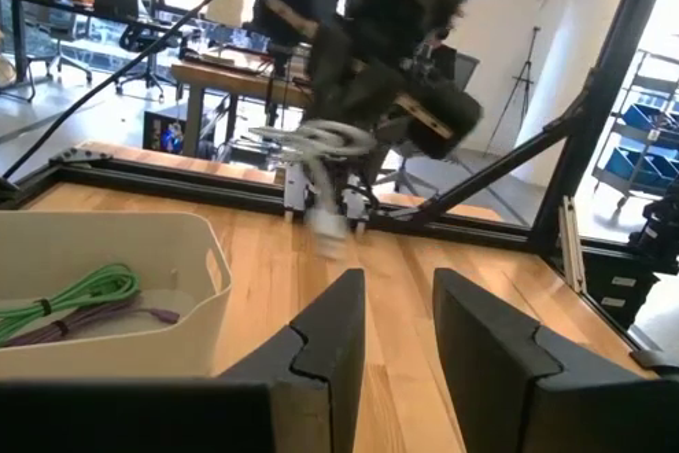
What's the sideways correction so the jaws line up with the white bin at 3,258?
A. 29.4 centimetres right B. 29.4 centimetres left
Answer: B
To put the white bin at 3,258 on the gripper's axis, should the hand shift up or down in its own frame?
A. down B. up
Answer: A
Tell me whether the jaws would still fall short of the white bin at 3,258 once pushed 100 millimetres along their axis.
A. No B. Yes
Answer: B
